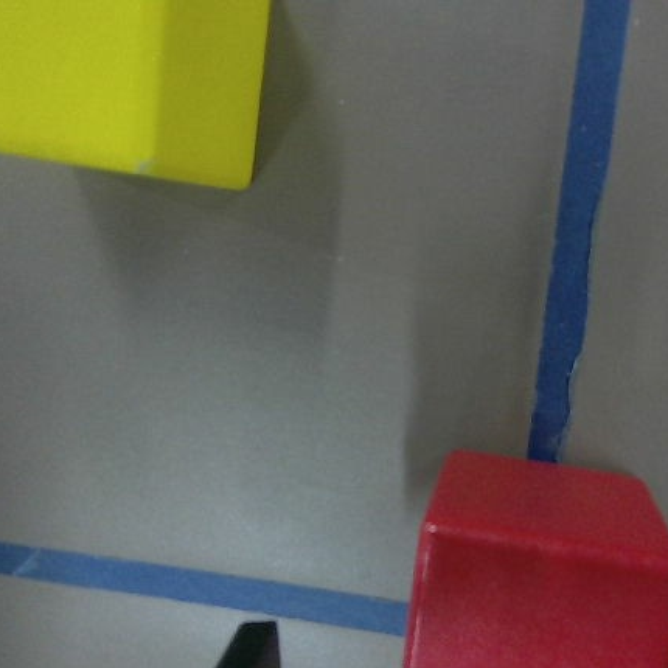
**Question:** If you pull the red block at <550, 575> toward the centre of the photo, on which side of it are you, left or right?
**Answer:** Left

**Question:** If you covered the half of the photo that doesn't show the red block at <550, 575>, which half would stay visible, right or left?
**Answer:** Right

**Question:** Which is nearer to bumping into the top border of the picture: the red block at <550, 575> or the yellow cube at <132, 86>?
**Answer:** The yellow cube

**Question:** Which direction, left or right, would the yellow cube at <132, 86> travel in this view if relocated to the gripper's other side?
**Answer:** Right

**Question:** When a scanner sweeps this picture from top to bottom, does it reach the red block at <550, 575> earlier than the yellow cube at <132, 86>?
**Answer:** No

